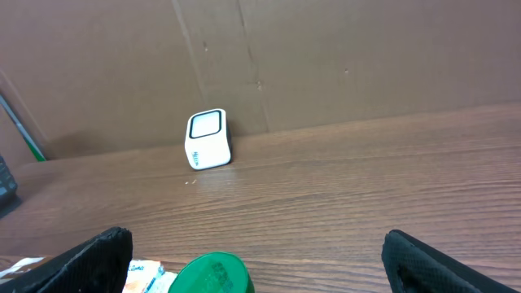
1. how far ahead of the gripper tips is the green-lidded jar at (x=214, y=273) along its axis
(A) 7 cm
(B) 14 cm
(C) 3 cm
(A)
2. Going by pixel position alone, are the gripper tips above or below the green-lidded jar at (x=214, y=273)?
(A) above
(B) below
(A)
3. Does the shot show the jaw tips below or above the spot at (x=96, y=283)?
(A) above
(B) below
(A)
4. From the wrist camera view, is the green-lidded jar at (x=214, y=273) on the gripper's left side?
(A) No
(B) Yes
(B)
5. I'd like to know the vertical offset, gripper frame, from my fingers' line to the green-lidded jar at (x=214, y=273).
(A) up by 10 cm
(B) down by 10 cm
(B)
